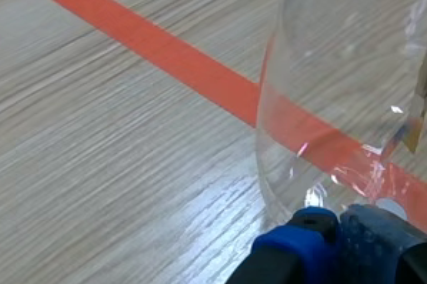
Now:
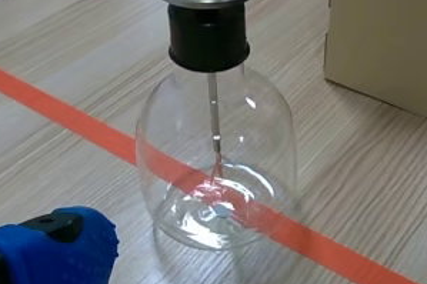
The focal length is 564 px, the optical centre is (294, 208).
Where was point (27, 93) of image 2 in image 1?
out of view
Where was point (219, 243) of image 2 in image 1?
hidden
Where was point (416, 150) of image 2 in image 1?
out of view
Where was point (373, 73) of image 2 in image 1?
out of view
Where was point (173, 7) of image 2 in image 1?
out of view
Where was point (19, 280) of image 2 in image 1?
on the gripper
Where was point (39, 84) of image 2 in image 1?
out of view
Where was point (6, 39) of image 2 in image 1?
out of view
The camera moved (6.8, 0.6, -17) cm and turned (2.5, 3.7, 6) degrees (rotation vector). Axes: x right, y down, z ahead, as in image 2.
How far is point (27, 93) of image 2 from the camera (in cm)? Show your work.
Same point in image 1: out of view, so can't triangulate
Estimated depth ≈ 44.2 cm
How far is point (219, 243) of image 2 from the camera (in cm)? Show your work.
Same point in image 1: hidden, so can't triangulate
Estimated depth ≈ 33.6 cm
